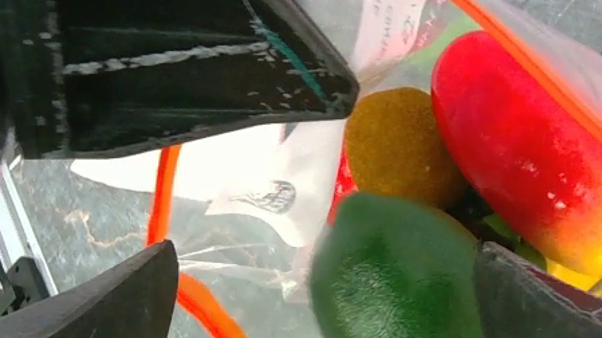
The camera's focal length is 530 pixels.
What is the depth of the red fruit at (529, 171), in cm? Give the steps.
Real size ~ 4.4 cm
Opposite edges: (495, 210), (575, 122)
Apparent size = sqrt((575 - 495)**2 + (210 - 122)**2) = 119 px
Distance from the camera = focal length * real size / apparent size = 530 * 4.4 / 119 = 19.6 cm
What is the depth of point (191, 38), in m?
0.12
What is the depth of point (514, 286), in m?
0.12
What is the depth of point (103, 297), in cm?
10.2
